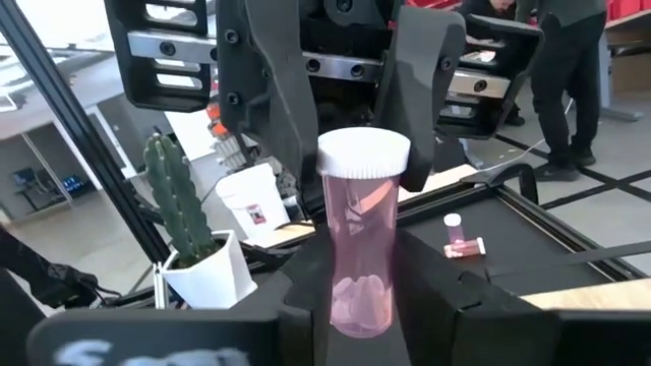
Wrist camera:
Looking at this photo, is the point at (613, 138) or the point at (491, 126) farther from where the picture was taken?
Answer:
point at (613, 138)
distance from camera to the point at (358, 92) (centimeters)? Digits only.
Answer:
16
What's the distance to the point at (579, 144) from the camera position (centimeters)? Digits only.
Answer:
217
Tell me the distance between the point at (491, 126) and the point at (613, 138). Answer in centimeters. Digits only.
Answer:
292
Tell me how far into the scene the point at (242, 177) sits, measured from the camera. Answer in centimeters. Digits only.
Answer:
245
